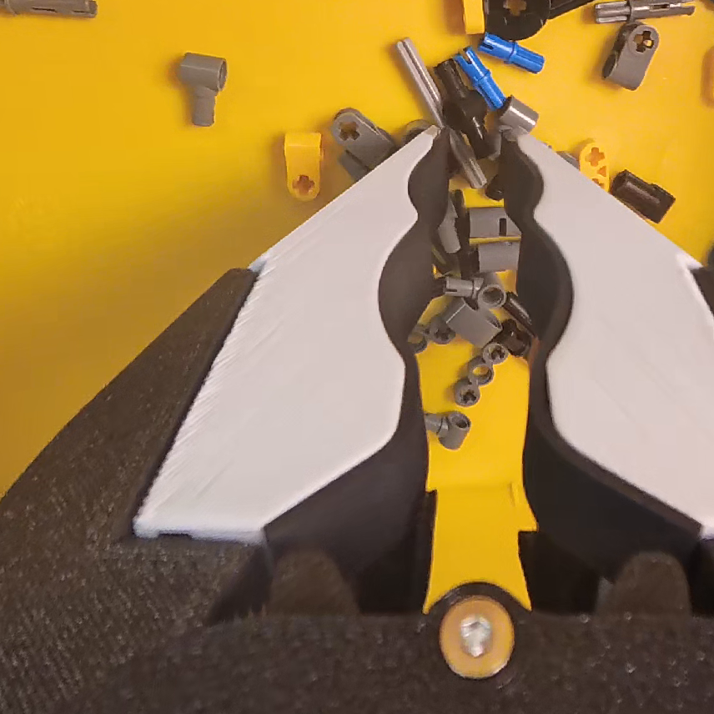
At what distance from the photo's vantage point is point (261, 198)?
166 mm

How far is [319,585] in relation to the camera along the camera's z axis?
65mm

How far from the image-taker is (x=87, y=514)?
2.94 inches

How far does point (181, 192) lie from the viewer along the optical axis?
0.547ft

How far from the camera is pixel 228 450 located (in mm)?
77

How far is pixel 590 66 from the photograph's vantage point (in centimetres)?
14.2

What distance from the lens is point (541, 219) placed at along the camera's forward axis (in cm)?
9.9

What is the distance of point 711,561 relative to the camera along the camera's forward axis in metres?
0.062
